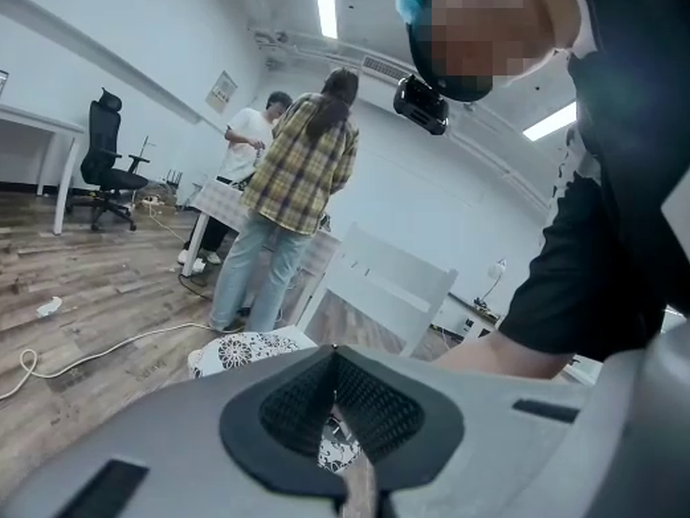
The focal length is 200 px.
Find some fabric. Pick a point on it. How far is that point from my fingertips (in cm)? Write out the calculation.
Where the fingertips would meet: pixel (346, 339), depth ≈ 11.0 cm
Fabric: pixel (299, 172), depth ≈ 88.1 cm
Forward = object depth - fingertip depth = 88.1 - 11.0 = 77.1 cm
Right of the fingertips ≈ -16.0 cm
Down from the fingertips ≈ -40.1 cm
Total distance = √(forward² + right² + down²) = √(77.1² + (-16.0)² + (-40.1)²) = 88.4 cm
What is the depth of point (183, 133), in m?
2.166
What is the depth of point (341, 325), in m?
1.777
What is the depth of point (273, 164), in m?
0.863
